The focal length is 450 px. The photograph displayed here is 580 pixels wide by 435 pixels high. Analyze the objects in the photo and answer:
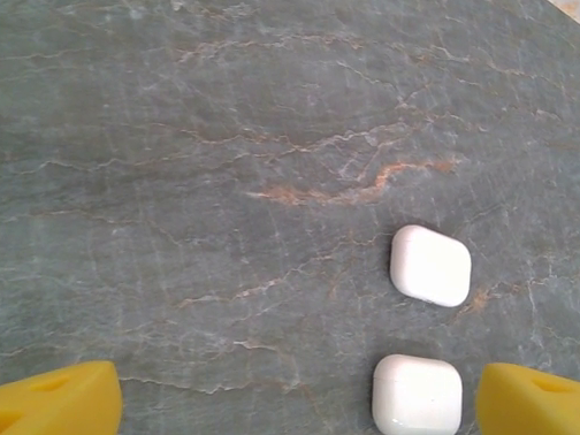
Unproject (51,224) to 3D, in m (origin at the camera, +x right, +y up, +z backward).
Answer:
(-0.104, -0.003, -0.197)

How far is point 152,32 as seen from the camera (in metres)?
0.242

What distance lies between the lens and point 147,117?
9.05 inches

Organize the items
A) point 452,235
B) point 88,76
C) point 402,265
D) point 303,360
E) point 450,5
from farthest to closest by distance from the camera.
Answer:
1. point 450,5
2. point 452,235
3. point 402,265
4. point 303,360
5. point 88,76

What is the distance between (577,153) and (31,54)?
458 mm

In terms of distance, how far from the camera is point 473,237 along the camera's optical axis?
0.330m

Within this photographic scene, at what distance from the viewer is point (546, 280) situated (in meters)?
0.362

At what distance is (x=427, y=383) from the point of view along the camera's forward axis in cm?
25.2

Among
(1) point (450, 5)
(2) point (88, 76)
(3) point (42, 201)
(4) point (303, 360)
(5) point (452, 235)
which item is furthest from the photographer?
(1) point (450, 5)

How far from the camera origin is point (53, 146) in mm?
205

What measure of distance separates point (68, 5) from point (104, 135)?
6.9 cm

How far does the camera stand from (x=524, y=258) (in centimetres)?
35.4

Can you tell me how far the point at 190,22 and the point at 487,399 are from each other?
0.791ft

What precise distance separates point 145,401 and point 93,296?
0.169ft

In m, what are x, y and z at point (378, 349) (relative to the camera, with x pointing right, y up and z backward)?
(0.052, -0.078, -0.266)

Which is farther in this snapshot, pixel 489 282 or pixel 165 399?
pixel 489 282

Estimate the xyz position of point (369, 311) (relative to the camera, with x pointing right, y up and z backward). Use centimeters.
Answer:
(4.8, -5.6, -26.9)

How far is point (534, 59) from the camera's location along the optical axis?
17.18 inches

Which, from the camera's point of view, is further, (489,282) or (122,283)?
(489,282)

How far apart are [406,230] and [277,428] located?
0.136 meters

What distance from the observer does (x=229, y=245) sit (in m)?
0.236
